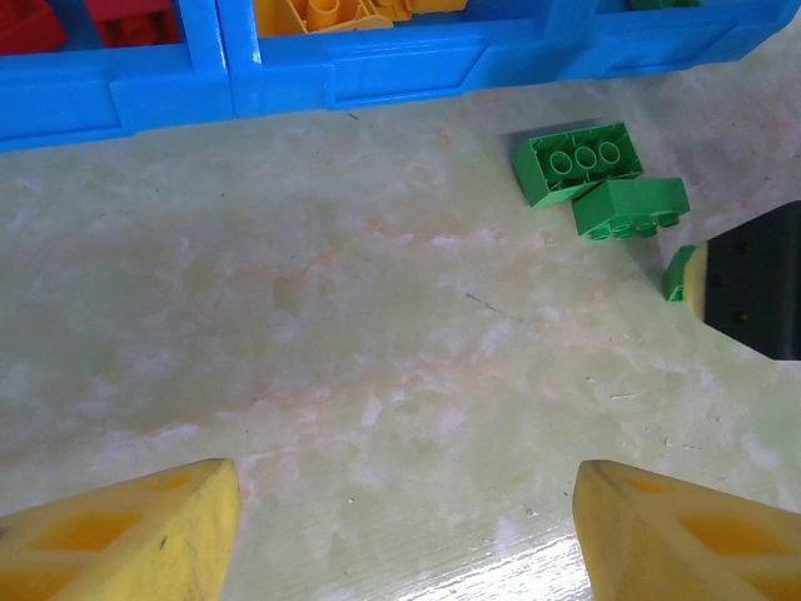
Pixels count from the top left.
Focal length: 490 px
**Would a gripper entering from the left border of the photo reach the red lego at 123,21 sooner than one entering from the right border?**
Yes.

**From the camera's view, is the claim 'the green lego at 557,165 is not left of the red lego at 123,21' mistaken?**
No.

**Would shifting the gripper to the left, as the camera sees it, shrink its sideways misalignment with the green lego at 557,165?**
No.

